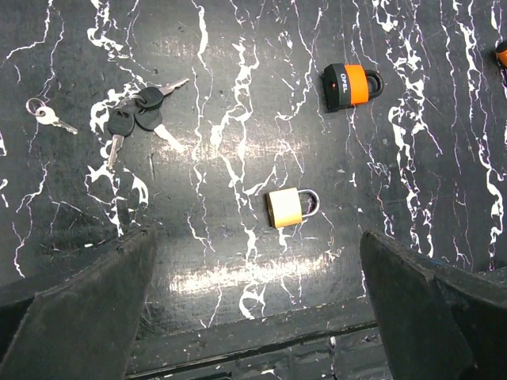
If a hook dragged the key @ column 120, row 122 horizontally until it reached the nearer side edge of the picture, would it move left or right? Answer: Left
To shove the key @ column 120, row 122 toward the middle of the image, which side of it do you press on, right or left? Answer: Left
